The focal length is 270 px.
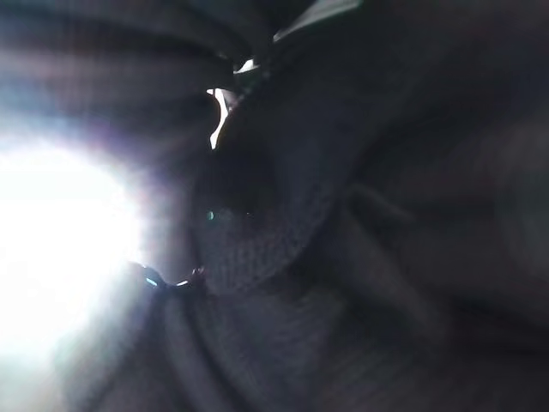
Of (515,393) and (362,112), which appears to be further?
(362,112)

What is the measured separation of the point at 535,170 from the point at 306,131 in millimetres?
42

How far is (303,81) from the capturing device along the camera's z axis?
0.206ft

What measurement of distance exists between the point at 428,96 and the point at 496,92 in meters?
0.01

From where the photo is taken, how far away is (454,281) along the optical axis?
5.3 cm

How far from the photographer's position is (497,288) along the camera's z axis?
49 mm

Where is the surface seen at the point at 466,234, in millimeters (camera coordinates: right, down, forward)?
(40, 3, 53)

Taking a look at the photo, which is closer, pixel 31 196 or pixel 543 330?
pixel 543 330

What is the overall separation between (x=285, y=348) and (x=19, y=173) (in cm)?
6.2

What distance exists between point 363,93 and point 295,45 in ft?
0.06

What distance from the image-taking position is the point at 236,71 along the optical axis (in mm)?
64

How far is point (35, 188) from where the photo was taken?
0.06 metres

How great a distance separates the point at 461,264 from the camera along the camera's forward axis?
2.09 inches

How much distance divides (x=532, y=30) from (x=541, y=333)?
5.3 centimetres

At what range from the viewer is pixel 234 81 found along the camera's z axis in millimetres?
65

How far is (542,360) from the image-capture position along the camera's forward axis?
0.04 metres

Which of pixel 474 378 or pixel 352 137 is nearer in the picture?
pixel 474 378

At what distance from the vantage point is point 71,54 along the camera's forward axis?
42mm

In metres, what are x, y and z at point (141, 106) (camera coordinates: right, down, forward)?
(-0.023, -0.022, 0.052)

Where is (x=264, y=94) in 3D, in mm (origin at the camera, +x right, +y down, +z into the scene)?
(1, -31, 67)
